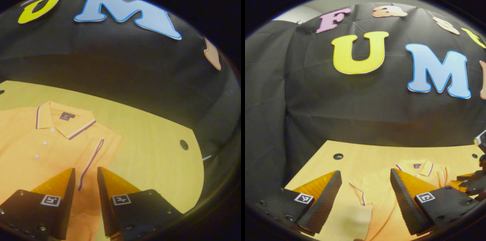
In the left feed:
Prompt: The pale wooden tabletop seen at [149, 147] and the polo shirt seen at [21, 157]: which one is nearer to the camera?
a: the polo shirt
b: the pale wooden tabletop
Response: a

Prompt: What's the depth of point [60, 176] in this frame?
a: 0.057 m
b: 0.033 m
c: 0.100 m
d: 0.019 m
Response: c

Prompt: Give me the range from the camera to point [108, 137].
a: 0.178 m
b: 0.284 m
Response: b

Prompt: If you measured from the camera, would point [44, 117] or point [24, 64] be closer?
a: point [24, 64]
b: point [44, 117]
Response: b

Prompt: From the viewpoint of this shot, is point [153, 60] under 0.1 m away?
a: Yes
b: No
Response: b

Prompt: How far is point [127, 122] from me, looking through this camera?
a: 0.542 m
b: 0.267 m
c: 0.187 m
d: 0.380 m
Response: d

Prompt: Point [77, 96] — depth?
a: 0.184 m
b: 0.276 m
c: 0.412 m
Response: c

